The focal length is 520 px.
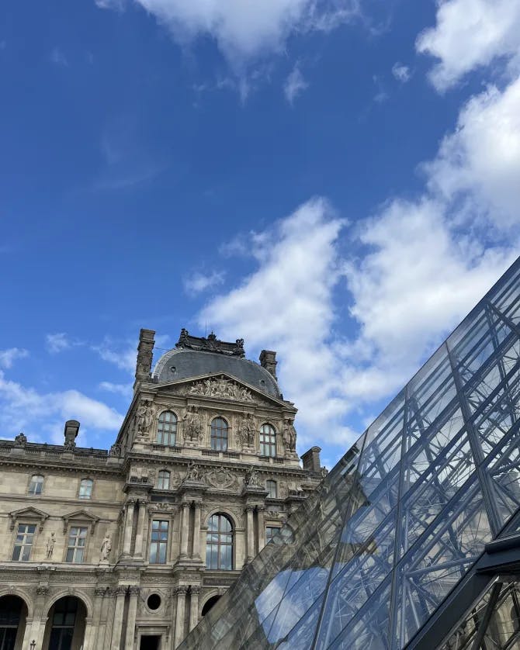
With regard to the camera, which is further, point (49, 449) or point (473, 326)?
point (49, 449)

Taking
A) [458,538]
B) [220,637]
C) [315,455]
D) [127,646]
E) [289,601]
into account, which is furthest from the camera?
[315,455]

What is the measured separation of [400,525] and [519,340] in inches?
150

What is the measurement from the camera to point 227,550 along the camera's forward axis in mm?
31375

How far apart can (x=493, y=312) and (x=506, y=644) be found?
19.3ft

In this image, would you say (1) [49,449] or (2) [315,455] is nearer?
(1) [49,449]

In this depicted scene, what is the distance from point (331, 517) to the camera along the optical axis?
11172 mm

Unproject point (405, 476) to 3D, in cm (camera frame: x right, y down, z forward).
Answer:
(246, 256, 885)

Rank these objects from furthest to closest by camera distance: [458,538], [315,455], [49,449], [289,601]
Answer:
[315,455]
[49,449]
[289,601]
[458,538]

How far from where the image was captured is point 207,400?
35.5m

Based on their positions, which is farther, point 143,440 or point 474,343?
point 143,440

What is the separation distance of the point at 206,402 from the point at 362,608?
95.2 ft

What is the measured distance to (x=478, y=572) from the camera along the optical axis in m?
5.98

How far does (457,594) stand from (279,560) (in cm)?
801

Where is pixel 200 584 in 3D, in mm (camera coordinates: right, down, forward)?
(-3284, 14359, 29016)

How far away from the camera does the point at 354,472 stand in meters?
11.4

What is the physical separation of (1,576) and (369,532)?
2592 centimetres

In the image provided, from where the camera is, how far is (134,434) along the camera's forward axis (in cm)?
3312

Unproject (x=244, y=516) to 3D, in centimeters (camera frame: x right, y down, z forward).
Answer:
(-93, 1174, 3219)

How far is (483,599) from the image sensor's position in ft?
22.2

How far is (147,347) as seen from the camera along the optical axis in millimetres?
39250

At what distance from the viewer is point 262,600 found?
460 inches

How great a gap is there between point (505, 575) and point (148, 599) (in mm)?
27255
